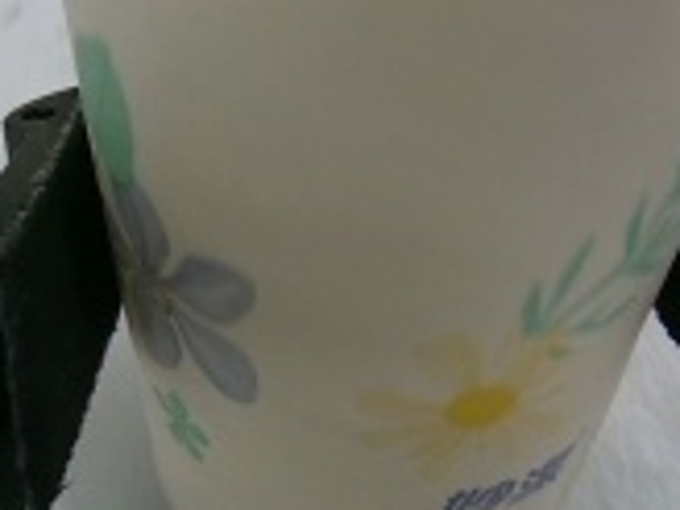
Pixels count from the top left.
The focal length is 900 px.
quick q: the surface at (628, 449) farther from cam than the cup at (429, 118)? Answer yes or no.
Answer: yes
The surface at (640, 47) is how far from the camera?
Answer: about 5.3 centimeters
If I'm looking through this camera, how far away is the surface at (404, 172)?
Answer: about 5.6 centimeters
